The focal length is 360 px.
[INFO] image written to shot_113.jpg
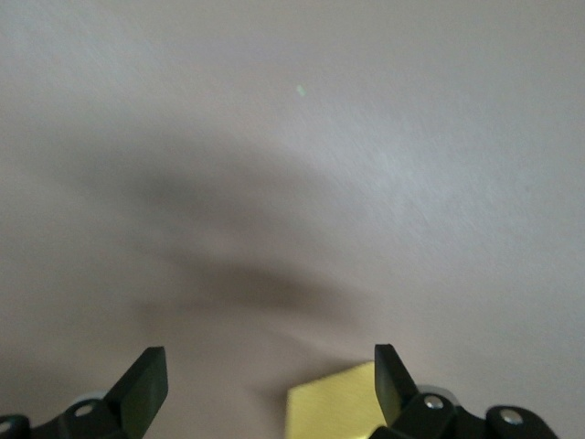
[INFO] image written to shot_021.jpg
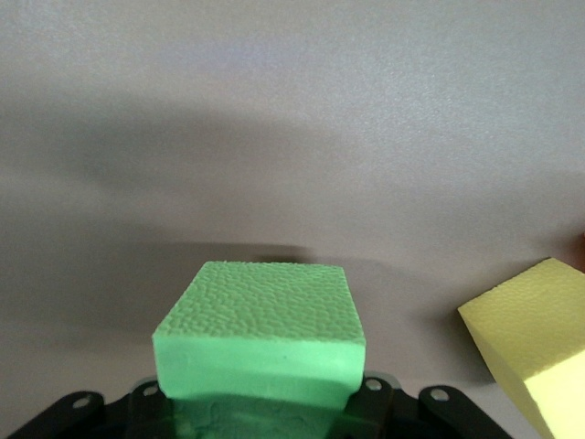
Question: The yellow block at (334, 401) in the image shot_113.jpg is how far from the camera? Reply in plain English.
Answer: The camera is 20.1 cm from the yellow block at (334, 401) in the image shot_113.jpg.

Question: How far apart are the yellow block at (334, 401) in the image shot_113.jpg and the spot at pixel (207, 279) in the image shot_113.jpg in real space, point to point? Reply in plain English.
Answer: Somewhere around 10.3 cm.

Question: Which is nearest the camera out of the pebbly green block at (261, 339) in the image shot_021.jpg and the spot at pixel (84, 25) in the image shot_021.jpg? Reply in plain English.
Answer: That would be the pebbly green block at (261, 339) in the image shot_021.jpg.

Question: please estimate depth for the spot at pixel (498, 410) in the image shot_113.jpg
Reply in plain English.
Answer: Maybe 9.8 cm.

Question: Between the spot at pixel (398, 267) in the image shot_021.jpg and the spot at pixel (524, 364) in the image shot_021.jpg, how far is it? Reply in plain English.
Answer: About 7.0 cm, straight-line.

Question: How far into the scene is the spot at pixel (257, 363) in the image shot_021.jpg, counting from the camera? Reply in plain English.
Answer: Its depth is about 9.9 cm.

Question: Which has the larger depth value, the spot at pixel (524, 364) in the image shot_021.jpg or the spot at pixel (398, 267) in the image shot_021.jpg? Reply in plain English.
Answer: That would be the spot at pixel (398, 267) in the image shot_021.jpg.

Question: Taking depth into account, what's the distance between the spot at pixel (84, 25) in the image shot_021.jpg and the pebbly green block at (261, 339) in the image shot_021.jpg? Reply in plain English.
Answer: Roughly 15.6 cm in a straight line.

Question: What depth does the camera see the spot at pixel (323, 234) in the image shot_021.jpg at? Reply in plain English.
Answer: That's 18.5 cm.

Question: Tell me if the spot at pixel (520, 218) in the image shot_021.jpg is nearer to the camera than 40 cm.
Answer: Yes.

